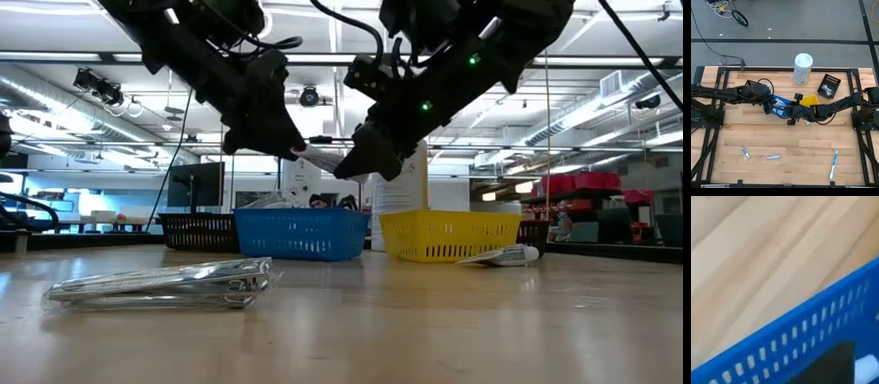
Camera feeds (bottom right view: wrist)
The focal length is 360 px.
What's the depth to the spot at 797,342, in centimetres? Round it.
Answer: That's 22 cm.
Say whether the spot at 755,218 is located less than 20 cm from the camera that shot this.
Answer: no
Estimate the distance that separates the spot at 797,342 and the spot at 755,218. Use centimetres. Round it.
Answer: Around 12 cm.
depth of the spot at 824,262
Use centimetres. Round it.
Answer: About 28 cm.
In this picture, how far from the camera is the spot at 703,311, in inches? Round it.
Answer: It's roughly 10 in from the lens.
